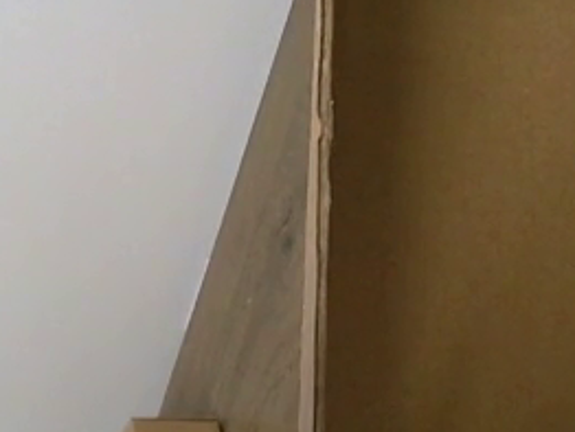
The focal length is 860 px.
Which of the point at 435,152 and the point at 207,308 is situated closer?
the point at 435,152

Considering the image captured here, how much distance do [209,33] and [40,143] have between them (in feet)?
0.43

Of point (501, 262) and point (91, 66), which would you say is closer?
point (501, 262)

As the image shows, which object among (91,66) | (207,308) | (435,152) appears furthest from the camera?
(207,308)

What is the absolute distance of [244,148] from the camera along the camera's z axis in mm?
625

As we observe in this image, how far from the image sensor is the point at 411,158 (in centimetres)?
14.5

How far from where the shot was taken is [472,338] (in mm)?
142

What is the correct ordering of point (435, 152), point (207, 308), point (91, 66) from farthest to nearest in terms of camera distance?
point (207, 308) > point (91, 66) > point (435, 152)

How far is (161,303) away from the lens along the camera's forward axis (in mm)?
649

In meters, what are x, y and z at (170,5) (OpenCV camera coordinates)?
(-0.075, -0.134, 0.562)

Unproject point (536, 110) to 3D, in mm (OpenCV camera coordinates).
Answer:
(45, -19, 157)

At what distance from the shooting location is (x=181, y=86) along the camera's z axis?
1.928 ft

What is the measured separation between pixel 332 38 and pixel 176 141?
1.541ft

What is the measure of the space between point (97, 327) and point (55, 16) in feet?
0.74

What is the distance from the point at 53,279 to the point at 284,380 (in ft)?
0.66

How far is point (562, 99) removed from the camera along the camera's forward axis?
0.16 meters

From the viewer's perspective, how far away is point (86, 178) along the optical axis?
1.924ft

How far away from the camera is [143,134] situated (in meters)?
0.59

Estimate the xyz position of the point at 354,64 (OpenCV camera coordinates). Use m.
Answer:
(0.011, -0.025, 0.143)

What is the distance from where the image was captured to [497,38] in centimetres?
15.6
